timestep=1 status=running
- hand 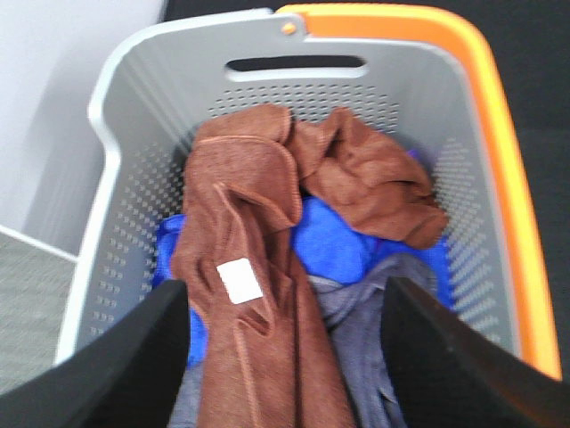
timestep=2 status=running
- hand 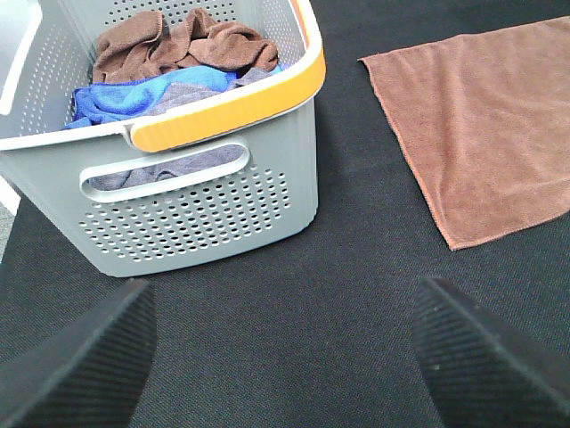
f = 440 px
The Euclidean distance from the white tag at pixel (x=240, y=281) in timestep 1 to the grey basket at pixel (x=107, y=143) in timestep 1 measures 136 millimeters.
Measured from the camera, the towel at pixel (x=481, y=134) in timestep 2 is 488 millimeters away.
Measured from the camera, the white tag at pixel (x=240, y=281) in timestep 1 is 283 millimeters away.
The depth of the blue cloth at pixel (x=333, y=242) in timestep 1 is 366 millimeters.
